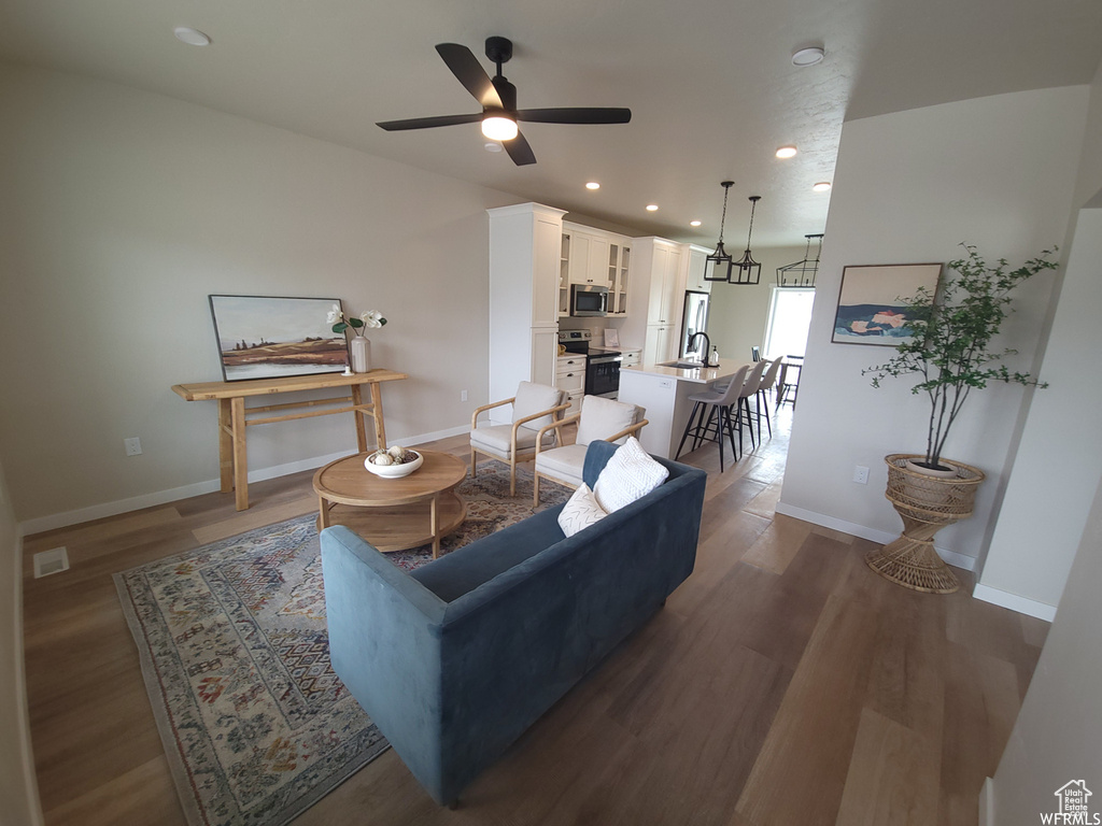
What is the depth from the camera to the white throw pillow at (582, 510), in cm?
190.9
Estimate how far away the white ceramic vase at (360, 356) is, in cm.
356.6
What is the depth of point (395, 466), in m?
2.47
